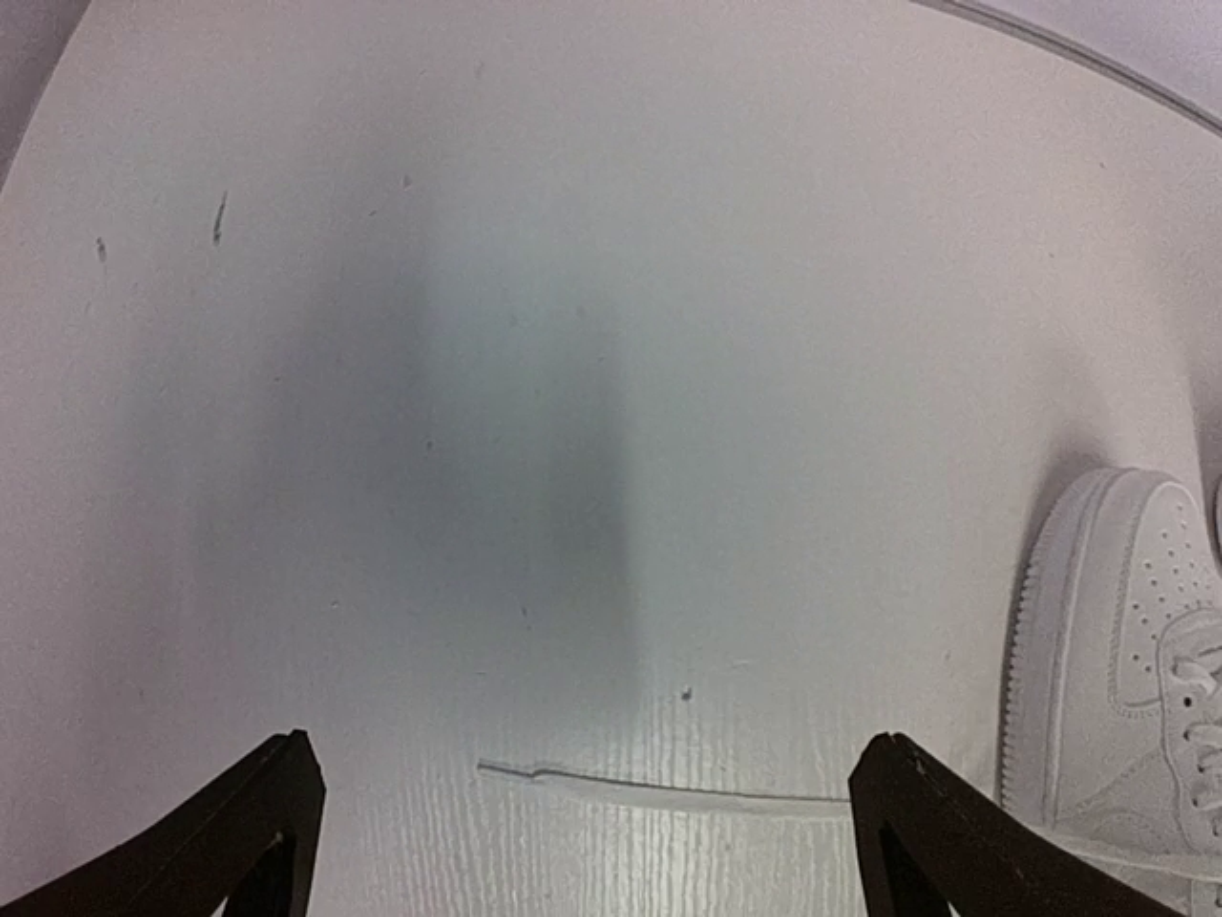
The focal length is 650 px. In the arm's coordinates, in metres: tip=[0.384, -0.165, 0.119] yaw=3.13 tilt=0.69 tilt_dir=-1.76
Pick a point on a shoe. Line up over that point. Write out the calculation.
Shoe: pixel (1114, 696)
Spot straight below the gripper: (546, 683)
Gap right in the image ~ 0.205 m
Gap up in the image ~ -0.021 m
Image right, in the arm's axes = (cos(yaw), sin(yaw)) = (cos(3.13), sin(3.13)) = (-1.000, 0.012)
Image up, in the arm's axes = (-sin(yaw), cos(yaw)) = (-0.012, -1.000)
Move = gap right * image right + gap up * image up = 0.205 * (-1.000, 0.012) + (-0.021) * (-0.012, -1.000) = (-0.205, 0.023) m
New position = tip + move = (0.384, -0.165) + (-0.205, 0.023) = (0.179, -0.142) m
Length of the move = sqrt((-0.205)**2 + 0.023**2) = 0.206 m
Lined up before moving (within 0.02 m)? 0.206 >= 0.02, so no
